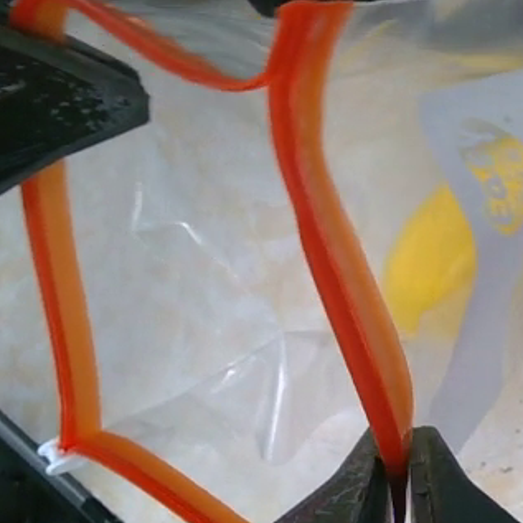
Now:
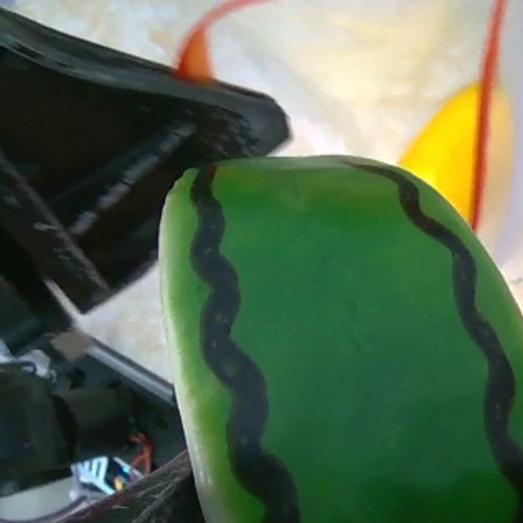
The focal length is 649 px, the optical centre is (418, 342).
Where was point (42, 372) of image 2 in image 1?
out of view
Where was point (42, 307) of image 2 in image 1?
moved
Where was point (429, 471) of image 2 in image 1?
out of view
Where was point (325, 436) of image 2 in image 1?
out of view
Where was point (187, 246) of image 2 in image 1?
moved
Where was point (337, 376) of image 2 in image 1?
out of view
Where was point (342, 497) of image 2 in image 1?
out of view
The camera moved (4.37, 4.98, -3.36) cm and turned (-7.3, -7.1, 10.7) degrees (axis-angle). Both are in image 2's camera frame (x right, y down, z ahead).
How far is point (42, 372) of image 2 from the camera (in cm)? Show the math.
Same point in image 1: out of view, so can't triangulate
Estimated depth ≈ 61.5 cm
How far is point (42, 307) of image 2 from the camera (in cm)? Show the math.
Same point in image 1: it moved, so can't triangulate
Estimated depth ≈ 15.7 cm
